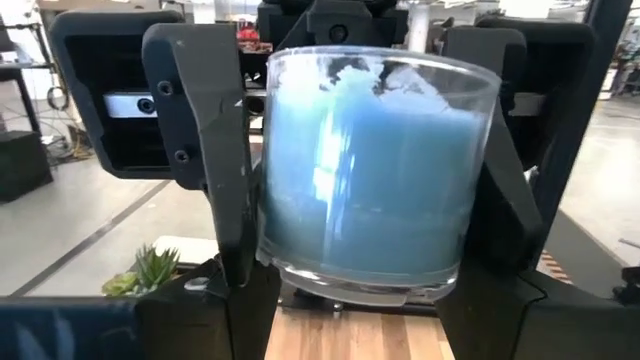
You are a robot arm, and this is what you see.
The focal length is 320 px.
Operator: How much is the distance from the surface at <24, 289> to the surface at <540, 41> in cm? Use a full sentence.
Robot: Between the surface at <24, 289> and the surface at <540, 41>, the distance is 249.3 cm.
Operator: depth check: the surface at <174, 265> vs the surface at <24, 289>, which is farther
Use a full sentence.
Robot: Of the surface at <174, 265> and the surface at <24, 289>, the one with the larger depth is the surface at <24, 289>.
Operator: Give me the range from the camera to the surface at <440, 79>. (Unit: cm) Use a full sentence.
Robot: In this image, the depth of the surface at <440, 79> is roughly 6.2 cm.
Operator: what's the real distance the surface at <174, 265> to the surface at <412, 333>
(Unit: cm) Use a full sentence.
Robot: Going straight from the surface at <174, 265> to the surface at <412, 333> covers 45.8 cm.
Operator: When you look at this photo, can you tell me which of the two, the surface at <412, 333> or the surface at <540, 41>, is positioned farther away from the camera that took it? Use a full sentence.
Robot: Comparing the surface at <412, 333> with the surface at <540, 41>, the object at greater depth is the surface at <412, 333>.
